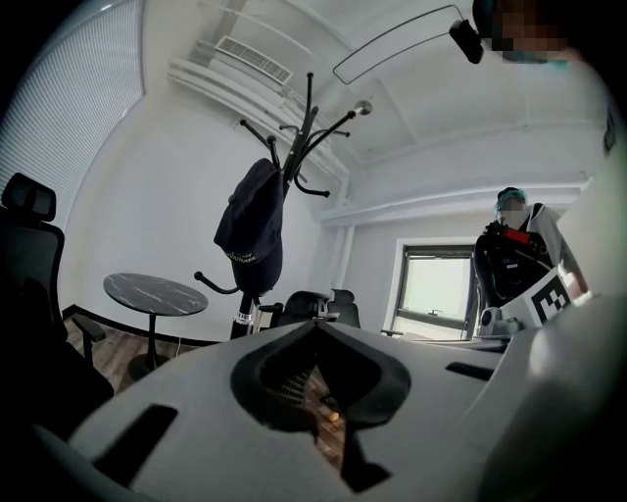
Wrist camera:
[request] Tell me: the spot at (x=371, y=289) or the spot at (x=281, y=180), which is nearer the camera?
1) the spot at (x=281, y=180)
2) the spot at (x=371, y=289)
[reply] 1)
[request] What is the true 3D distance from the spot at (x=401, y=169) to the spot at (x=356, y=199), in feet? Roughly is fine.
[reply] 3 ft
[request] Give an estimate of the distance between the spot at (x=383, y=211) and the spot at (x=380, y=191).
1) 2 ft
2) 9 ft
3) 4 ft
[reply] 1)
[request] Tell me if the spot at (x=380, y=191) is beyond 3 ft from the camera.
1) No
2) Yes
[reply] 2)
[request] ok so the spot at (x=203, y=153) and the spot at (x=356, y=199), which one is further away from the camera in this shot
1) the spot at (x=356, y=199)
2) the spot at (x=203, y=153)
[reply] 1)
[request] Estimate the true distance between the spot at (x=203, y=153) and the spot at (x=281, y=180).
1) 11 ft
2) 19 ft
3) 6 ft
4) 3 ft
[reply] 3)
[request] The spot at (x=383, y=211) is how far from the camera?
1) 11 ft
2) 2 ft
3) 5 ft
[reply] 3)
